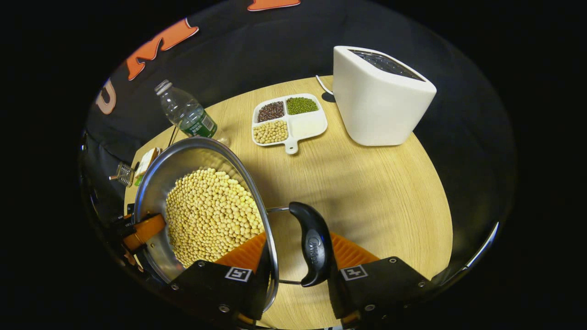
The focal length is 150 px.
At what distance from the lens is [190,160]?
17.1cm

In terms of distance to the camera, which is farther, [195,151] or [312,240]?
[195,151]

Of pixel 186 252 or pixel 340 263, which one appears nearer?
pixel 340 263

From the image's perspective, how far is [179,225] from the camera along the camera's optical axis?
0.518 feet

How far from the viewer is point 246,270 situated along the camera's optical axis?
2.52 inches

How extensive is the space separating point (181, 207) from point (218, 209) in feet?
0.256

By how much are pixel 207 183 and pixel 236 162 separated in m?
0.098

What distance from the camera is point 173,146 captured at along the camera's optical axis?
15.0cm

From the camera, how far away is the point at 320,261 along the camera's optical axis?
87mm

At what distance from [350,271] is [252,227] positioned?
0.116 meters

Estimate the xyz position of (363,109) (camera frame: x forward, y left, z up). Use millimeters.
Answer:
(174, -97, 95)

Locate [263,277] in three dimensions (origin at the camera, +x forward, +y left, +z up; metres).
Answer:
(0.068, 0.020, -0.079)

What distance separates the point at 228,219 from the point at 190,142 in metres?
0.119

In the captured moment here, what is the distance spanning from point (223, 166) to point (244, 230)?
0.309 feet

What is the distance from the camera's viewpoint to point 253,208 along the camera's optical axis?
15.5 centimetres

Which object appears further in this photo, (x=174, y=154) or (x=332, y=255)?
(x=174, y=154)

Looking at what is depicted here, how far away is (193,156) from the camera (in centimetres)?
16.5

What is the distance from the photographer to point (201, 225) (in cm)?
15.7

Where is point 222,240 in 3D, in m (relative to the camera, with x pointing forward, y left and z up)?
(0.144, 0.088, -0.100)

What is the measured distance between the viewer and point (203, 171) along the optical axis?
18.7 cm

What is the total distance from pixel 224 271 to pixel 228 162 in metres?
0.131
